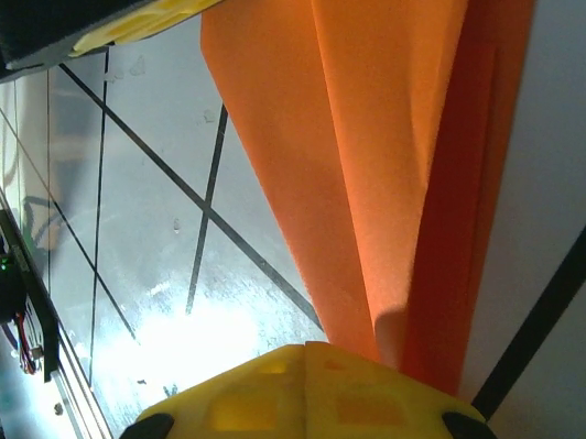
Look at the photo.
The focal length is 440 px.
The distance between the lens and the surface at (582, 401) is 7 centimeters.
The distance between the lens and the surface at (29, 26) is 6 centimeters.
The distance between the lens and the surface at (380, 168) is 9 centimeters.
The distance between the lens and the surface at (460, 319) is 8 centimeters.
